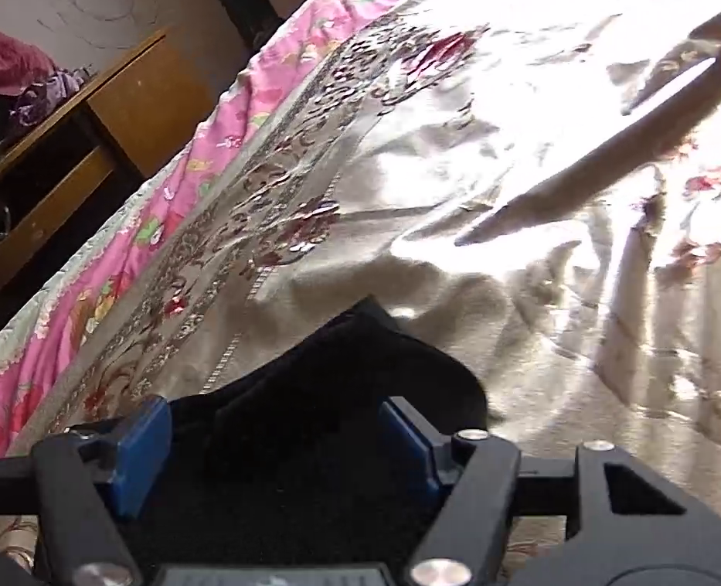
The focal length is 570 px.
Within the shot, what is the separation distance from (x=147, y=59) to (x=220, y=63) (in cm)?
100.2

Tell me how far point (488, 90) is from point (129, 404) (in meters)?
0.401

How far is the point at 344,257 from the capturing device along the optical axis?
383mm

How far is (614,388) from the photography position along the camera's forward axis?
0.235 metres

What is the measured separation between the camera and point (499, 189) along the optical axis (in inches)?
14.73

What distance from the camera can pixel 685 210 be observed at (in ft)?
0.939

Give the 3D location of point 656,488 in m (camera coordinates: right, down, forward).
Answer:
(0.046, 0.030, 0.076)

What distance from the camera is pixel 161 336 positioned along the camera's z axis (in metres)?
0.420

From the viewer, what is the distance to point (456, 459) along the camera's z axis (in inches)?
3.65

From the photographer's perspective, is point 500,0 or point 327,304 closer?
point 327,304

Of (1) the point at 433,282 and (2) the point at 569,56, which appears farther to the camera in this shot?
(2) the point at 569,56

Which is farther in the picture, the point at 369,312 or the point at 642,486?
the point at 369,312

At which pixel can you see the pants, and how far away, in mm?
(358,369), 167 mm

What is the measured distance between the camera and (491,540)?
0.065 meters

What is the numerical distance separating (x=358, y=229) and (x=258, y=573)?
36.2 cm

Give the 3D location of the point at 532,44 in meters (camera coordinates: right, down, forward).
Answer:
(0.179, -0.242, 0.518)

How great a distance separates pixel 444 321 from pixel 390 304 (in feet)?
0.128

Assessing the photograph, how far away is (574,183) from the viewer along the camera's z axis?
34.5cm
